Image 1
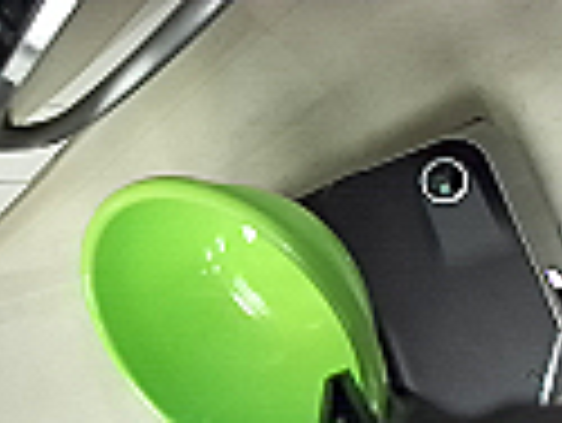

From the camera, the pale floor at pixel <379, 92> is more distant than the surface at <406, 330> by 29.4 centimetres.
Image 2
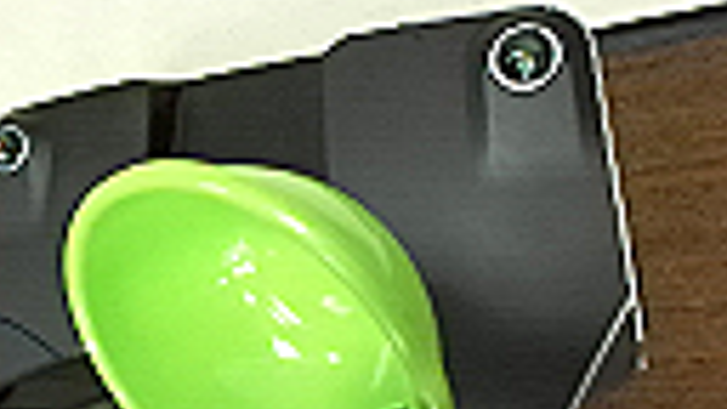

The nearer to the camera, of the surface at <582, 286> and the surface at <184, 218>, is the surface at <184, 218>.
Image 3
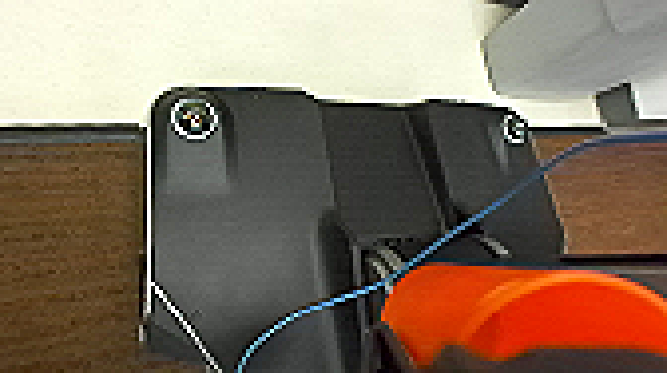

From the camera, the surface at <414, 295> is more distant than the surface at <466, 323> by 3.7 centimetres.
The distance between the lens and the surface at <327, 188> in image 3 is 48.4 centimetres.
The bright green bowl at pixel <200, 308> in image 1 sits 18.5 centimetres from the camera.
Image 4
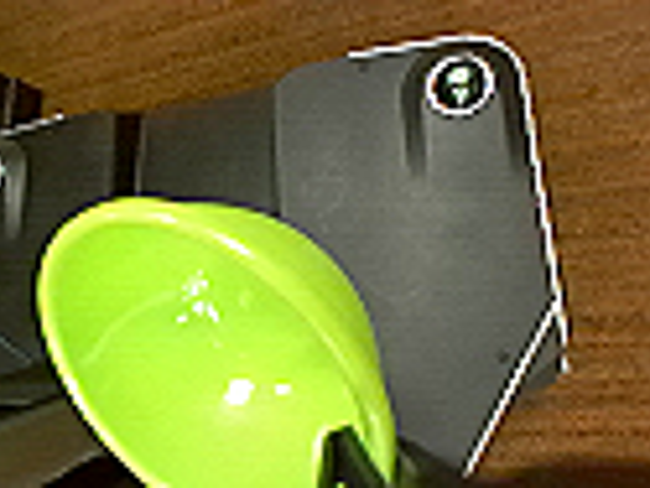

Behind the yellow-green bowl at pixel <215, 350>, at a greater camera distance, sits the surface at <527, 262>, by 22.8 centimetres.
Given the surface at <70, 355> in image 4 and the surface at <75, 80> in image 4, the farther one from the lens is the surface at <75, 80> in image 4.
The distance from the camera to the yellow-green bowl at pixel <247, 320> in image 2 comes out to 17.9 centimetres.
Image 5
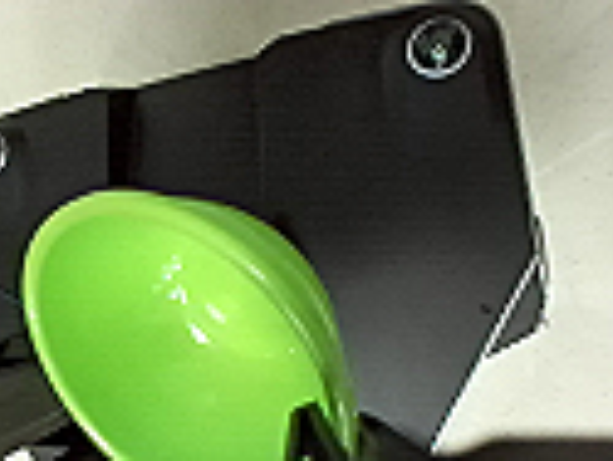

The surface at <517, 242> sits 38.5 centimetres from the camera.
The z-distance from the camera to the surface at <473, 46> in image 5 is 40.4 centimetres.
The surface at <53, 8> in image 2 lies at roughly 85.7 centimetres from the camera.
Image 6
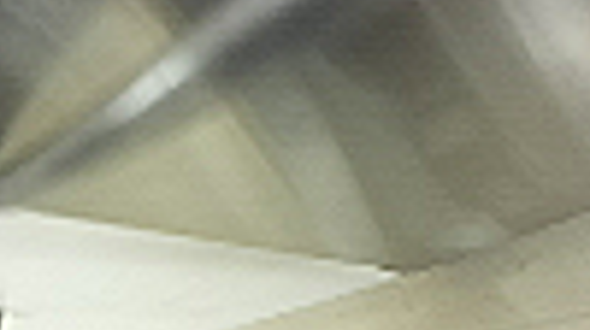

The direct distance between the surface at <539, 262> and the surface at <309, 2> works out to 73.4 centimetres.
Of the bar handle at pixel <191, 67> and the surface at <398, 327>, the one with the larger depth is the surface at <398, 327>.
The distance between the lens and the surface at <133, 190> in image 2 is 13.8 centimetres.
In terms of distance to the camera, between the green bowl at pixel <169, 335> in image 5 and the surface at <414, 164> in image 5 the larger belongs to the surface at <414, 164> in image 5.
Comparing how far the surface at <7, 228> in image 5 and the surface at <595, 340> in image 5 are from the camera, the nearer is the surface at <7, 228> in image 5.
